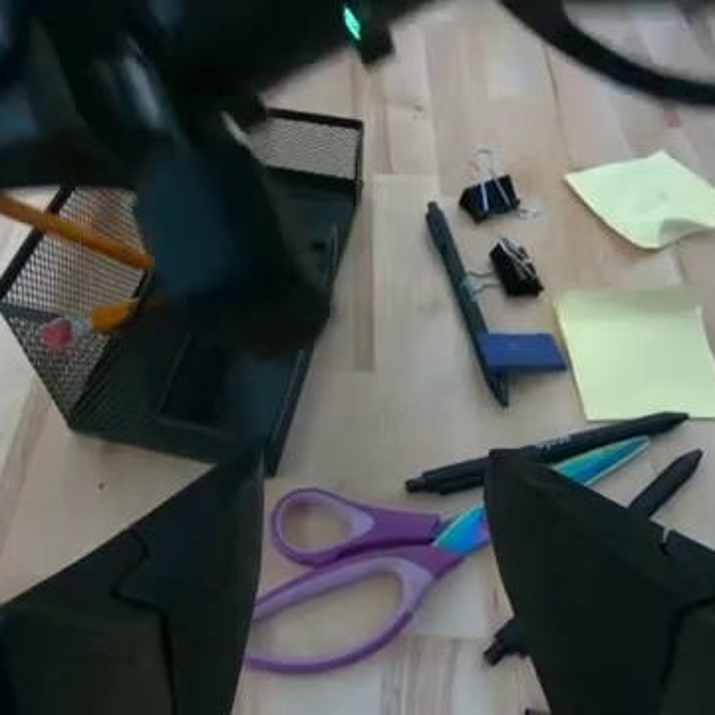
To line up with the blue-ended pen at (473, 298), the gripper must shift right.
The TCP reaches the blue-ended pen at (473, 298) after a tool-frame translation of 7 cm right, 3 cm down and 25 cm forward.
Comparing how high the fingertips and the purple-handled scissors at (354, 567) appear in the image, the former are higher.
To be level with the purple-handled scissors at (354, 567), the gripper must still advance 13 cm.
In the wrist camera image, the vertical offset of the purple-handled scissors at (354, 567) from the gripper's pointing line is 12 cm down.
